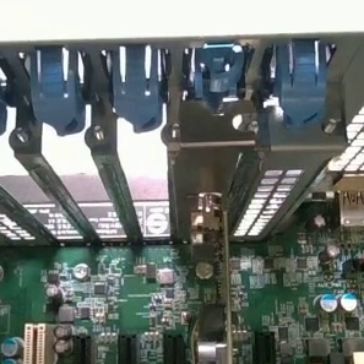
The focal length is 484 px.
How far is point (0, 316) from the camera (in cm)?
22.5
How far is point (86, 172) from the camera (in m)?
0.243
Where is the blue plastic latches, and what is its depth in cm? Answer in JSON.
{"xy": [53, 86], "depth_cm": 11.5}
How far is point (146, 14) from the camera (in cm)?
8.9
